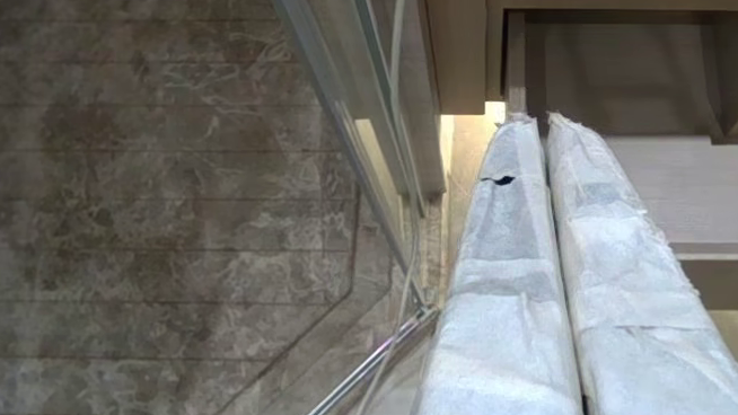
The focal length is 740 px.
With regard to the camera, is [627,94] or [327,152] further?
[327,152]

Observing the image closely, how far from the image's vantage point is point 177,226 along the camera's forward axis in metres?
1.160

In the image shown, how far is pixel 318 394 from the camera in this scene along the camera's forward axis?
3.411 ft

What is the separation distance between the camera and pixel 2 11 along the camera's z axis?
1.345m

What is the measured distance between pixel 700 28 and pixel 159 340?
0.864m

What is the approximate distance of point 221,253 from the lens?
3.724 feet

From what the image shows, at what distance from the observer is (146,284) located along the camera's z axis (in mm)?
1136

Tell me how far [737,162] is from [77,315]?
3.103ft

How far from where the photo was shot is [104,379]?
110.2cm

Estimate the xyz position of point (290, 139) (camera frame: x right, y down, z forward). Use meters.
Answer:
(-0.119, -0.109, 1.183)

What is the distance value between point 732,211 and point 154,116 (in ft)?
2.936

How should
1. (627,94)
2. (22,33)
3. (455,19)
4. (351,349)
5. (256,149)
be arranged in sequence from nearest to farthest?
(455,19)
(627,94)
(351,349)
(256,149)
(22,33)

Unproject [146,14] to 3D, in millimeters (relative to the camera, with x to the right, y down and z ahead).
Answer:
(-373, -332, 1295)

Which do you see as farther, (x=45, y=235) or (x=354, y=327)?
(x=45, y=235)

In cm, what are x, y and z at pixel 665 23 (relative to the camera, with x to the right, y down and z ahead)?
(38.1, -23.7, 87.6)

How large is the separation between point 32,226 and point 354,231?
1.638ft

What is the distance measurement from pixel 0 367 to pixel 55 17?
587 mm

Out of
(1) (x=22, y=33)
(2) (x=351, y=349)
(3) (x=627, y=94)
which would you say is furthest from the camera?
(1) (x=22, y=33)

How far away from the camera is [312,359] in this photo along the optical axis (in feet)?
3.476

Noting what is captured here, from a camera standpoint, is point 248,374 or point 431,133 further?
point 248,374

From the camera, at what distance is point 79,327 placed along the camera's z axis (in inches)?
44.64

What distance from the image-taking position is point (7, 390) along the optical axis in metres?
1.123

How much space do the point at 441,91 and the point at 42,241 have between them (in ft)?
2.244
